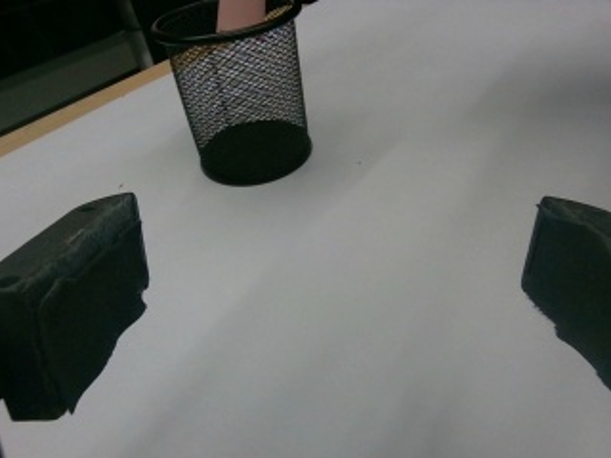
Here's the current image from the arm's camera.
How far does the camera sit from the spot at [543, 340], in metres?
Around 0.17 m.
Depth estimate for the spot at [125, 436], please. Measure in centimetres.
Roughly 16 cm from the viewpoint.
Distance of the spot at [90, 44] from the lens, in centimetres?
Around 163 cm.
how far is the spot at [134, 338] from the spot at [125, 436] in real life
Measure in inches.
approx 2 in
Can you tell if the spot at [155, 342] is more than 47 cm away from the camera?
no
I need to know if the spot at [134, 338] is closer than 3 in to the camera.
no
